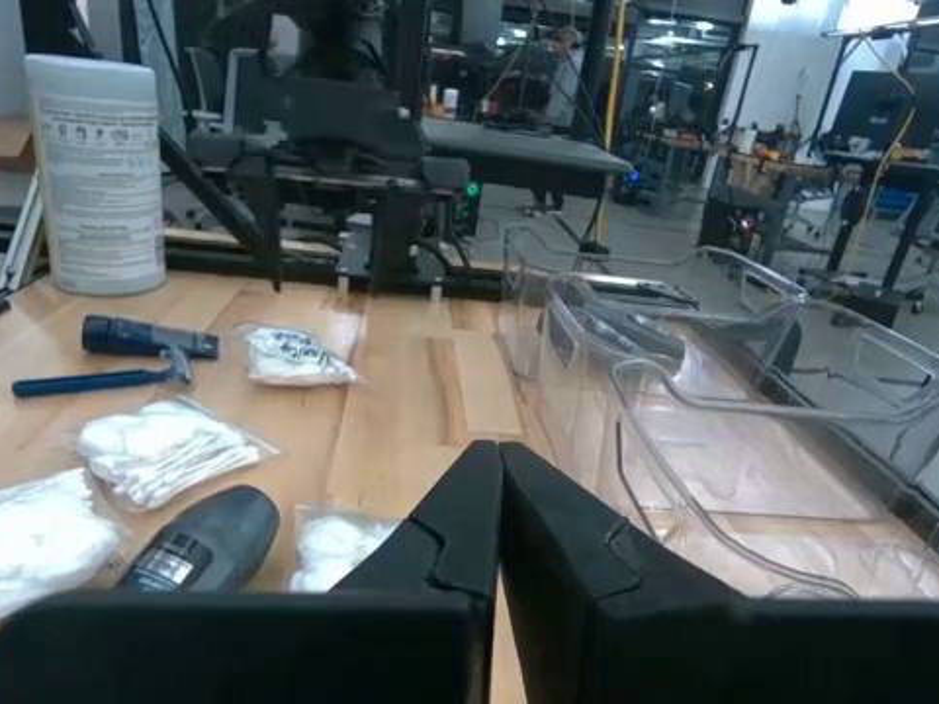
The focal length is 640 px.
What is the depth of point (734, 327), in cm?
66.4
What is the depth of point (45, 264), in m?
0.649
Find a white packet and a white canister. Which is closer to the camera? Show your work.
White packet: pixel (153, 450), depth ≈ 36.2 cm
White canister: pixel (92, 96), depth ≈ 54.8 cm
Comparison: 36.2 < 54.8
Closer: white packet
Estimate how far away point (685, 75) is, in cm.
529.6
